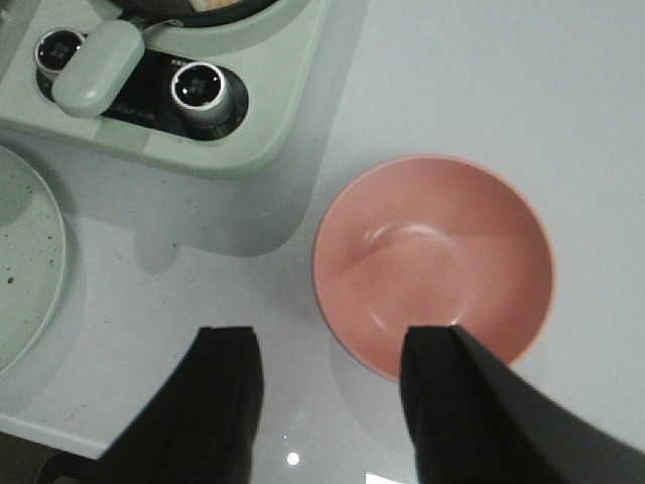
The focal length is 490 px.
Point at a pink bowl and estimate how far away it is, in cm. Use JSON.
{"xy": [428, 241], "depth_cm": 31.4}
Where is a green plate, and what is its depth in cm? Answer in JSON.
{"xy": [32, 227], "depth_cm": 34.0}
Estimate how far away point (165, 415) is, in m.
0.078
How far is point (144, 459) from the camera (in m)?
0.069
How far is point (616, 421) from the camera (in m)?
0.302
